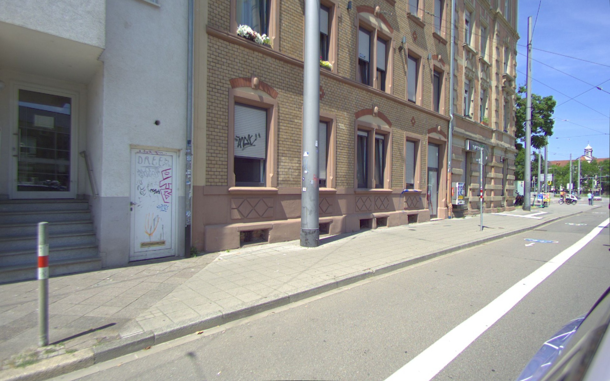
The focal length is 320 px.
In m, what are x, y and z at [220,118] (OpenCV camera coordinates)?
(-1.75, -1.43, 6.90)

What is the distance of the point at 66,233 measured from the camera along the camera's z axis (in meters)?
5.45

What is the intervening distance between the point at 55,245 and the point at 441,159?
47.2 feet

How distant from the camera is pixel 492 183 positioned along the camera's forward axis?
732 inches

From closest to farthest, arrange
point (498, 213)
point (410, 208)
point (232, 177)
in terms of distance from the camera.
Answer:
point (232, 177) → point (410, 208) → point (498, 213)

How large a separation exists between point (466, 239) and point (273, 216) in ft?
18.4

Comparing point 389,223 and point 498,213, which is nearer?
point 389,223

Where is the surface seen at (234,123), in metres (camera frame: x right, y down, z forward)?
(-1.54, -1.42, 7.34)

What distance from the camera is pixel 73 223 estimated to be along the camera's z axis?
5.71 metres

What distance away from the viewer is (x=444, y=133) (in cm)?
1435

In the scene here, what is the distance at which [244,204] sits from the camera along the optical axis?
7276 millimetres

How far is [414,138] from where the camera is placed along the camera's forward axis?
42.1 ft

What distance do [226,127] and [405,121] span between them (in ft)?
25.1

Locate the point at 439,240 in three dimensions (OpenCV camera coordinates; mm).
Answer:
(3800, 1420, 8660)

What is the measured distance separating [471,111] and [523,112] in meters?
13.4

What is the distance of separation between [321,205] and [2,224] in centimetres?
668

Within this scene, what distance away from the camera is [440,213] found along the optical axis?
14.6 meters

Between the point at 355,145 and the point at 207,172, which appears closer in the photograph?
the point at 207,172

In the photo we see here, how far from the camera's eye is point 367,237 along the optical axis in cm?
878

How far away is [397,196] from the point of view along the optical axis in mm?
11743

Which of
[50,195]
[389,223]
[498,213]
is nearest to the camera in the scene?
[50,195]

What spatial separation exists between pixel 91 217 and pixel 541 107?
1415 inches

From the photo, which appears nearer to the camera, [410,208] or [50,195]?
[50,195]
